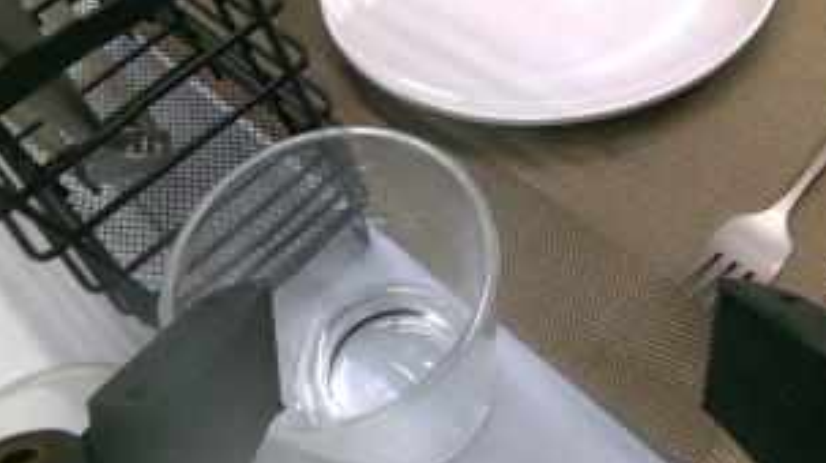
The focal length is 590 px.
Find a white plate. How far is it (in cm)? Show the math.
Location: (508, 36)
Edges: (333, 36), (751, 36)
Size in the image = 751 - 333 = 418 px
Real size: about 16.7 cm
Depth = focal length * real size / size in the image = 590 * 16.7 / 418 = 23.6 cm
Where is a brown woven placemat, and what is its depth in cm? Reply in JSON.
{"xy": [617, 189], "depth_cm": 22.2}
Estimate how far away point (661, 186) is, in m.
0.220
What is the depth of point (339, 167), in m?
0.161
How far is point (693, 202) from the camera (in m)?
0.215
